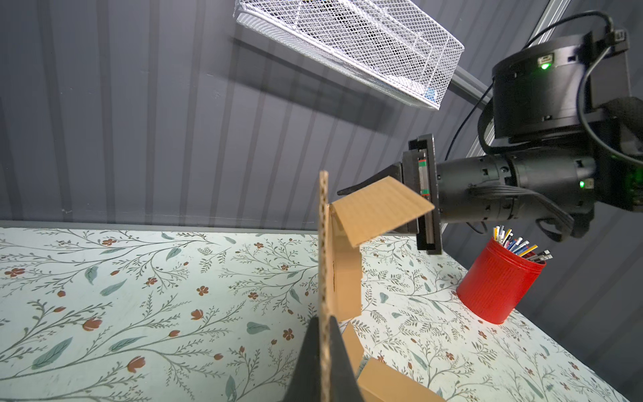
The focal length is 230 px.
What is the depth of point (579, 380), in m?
0.43
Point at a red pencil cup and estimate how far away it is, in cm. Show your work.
Location: (496, 282)
Edge pixels: (474, 313), (516, 254)
Size in the image = sqrt((516 - 474)^2 + (313 - 254)^2) = 72 px
True size ≈ 15.1 cm
Depth = focal length * true size / size in the image = 230 * 15.1 / 72 = 48.2 cm
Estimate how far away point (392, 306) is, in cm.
44.1
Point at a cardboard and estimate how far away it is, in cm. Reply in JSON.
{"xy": [385, 386], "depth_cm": 26.6}
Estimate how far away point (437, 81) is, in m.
0.44
